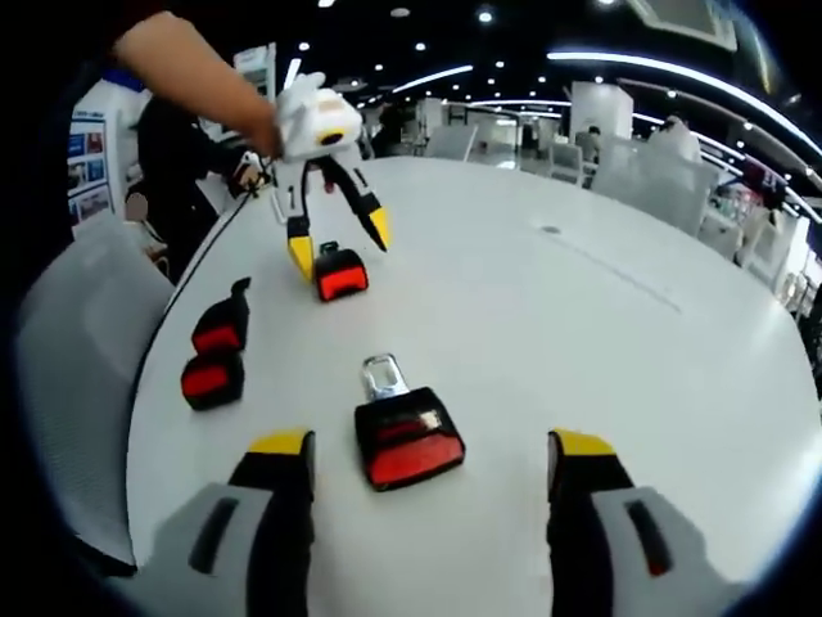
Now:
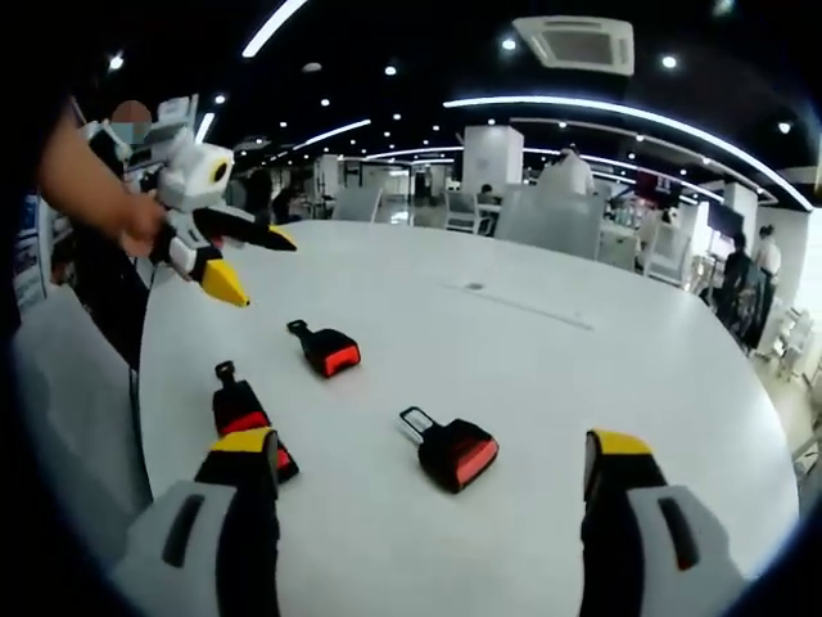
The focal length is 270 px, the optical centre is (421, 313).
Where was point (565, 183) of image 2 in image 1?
[672, 148]
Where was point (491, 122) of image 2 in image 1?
[598, 80]
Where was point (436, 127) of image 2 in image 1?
[541, 79]
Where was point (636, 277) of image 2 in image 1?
[734, 268]
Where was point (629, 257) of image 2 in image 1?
[729, 250]
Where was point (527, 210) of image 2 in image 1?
[628, 169]
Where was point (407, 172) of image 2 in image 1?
[515, 123]
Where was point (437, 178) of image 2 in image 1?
[545, 131]
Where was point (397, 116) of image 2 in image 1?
[500, 64]
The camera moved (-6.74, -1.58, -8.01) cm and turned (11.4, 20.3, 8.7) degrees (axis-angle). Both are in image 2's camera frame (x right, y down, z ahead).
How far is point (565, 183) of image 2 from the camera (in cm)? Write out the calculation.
Match in image 1: (672, 148)
Lens distortion: too large to triangulate
Depth ≈ 199.0 cm
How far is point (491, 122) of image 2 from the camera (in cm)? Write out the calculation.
Match in image 1: (598, 80)
Lens distortion: too large to triangulate
Depth ≈ 453.1 cm
